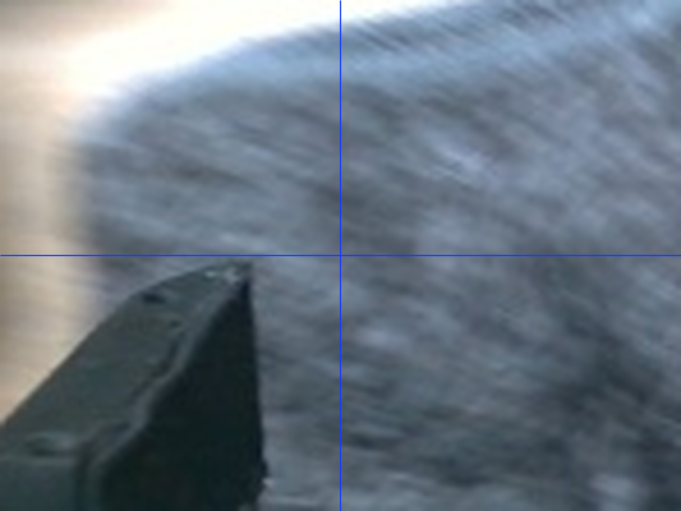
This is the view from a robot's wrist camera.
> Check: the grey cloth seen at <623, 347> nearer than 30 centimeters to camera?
yes
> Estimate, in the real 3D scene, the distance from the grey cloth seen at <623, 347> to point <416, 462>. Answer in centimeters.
3.7 centimeters
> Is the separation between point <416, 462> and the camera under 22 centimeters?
yes
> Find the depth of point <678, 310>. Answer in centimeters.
15.6 centimeters
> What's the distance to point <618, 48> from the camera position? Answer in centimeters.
18.1 centimeters
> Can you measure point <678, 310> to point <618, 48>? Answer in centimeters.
5.4 centimeters
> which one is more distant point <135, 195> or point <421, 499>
point <135, 195>
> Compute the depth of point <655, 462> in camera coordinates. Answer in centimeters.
14.6 centimeters
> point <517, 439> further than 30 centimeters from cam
no
